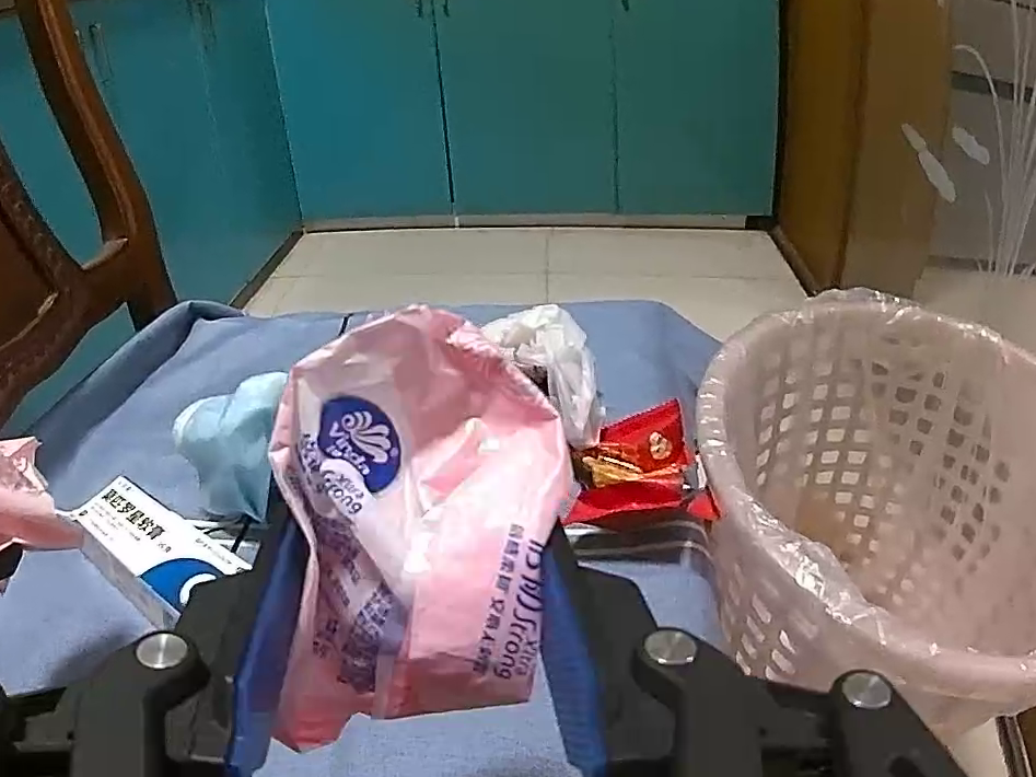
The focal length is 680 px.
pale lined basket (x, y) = x=922, y=508
